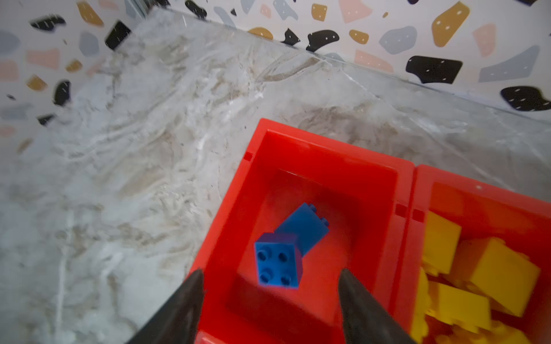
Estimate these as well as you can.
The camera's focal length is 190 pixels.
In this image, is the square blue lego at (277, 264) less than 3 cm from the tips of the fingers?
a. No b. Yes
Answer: a
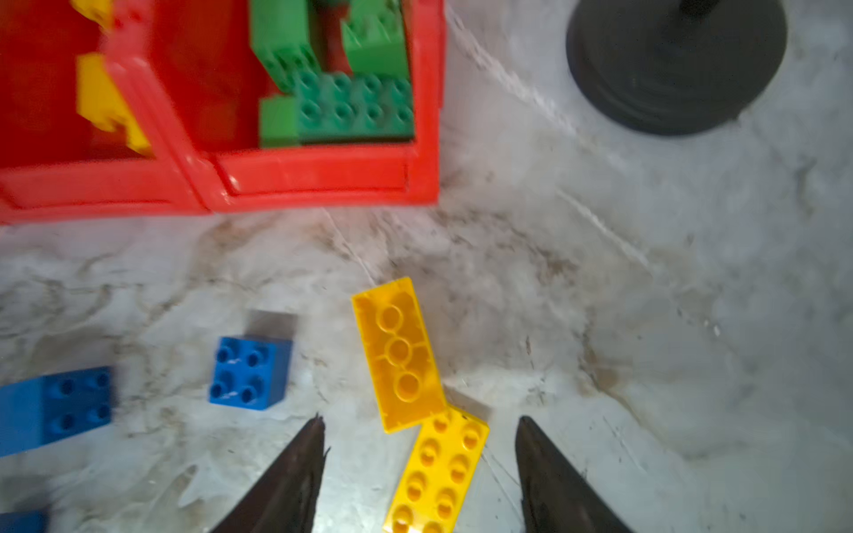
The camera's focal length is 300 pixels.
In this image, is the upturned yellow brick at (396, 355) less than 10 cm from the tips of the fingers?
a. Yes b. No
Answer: a
